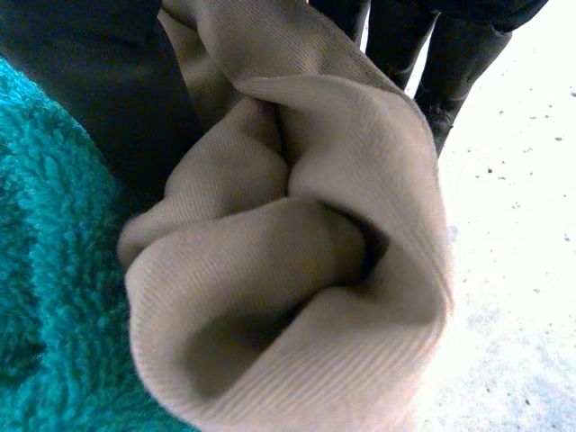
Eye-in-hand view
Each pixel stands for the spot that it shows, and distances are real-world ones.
Let me check the distance from point (541, 405) to point (475, 255). No need to be exact.
The 3D distance between point (541, 405) and point (475, 255) comes to 21 centimetres.
Let me check the distance from point (557, 39) to point (451, 208). No need to be exact.
The 3D distance between point (557, 39) and point (451, 208) comes to 31 centimetres.
Let me check the distance from point (548, 255) to point (549, 267). No need to be exact.
The 3D distance between point (548, 255) and point (549, 267) comes to 2 centimetres.
